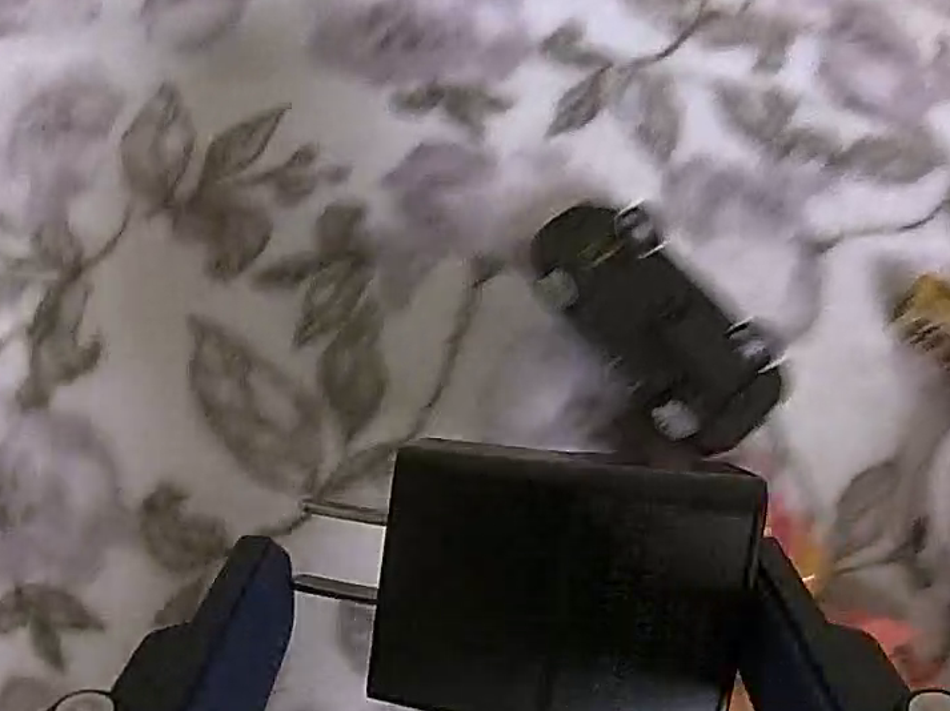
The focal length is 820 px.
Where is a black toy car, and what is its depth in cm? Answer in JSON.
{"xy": [701, 373], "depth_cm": 19.6}
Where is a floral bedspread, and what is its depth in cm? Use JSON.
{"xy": [87, 157], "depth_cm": 24.2}
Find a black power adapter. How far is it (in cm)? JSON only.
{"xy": [560, 595], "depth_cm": 10.6}
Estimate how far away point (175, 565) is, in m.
0.195
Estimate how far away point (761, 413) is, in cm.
19.7
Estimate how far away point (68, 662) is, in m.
0.182
